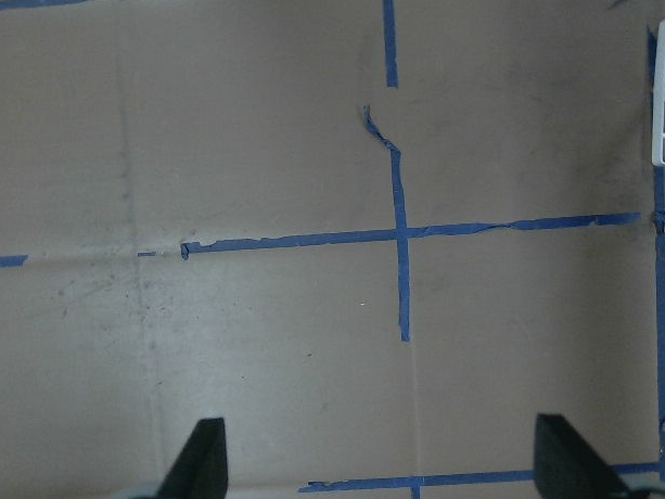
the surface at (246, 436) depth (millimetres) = 487
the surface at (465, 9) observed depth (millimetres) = 447
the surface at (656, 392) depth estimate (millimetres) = 465
